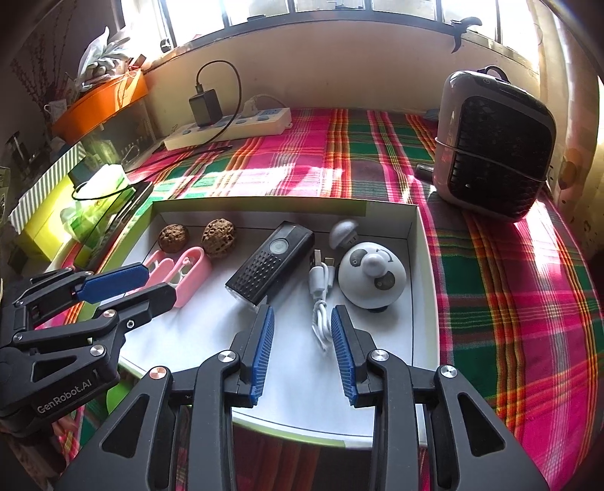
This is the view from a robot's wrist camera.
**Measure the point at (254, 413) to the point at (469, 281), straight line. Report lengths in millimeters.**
172 millimeters

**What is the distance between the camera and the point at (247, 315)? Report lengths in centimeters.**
14.8 centimeters

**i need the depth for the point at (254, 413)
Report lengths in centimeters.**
10.8 centimeters

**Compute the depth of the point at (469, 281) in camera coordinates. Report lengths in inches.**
5.6 inches

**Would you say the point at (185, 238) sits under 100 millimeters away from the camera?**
no

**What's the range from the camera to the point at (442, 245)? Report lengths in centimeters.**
16.5 centimeters

